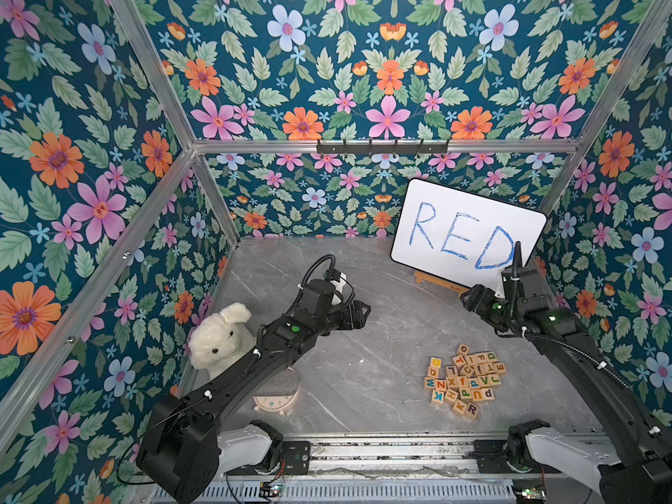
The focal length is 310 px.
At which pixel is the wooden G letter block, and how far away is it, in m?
(463, 348), 0.906 m
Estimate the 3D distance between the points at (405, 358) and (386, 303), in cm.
19.8
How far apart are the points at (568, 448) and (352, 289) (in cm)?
49.7
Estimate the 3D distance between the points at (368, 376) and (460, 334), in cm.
31.9
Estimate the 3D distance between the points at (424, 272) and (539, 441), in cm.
56.9
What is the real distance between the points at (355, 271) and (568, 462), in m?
0.777
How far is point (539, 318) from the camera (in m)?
0.528
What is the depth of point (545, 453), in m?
0.597
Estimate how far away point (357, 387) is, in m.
0.866
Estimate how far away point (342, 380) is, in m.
0.879
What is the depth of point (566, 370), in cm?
50.0
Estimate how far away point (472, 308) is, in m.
0.696
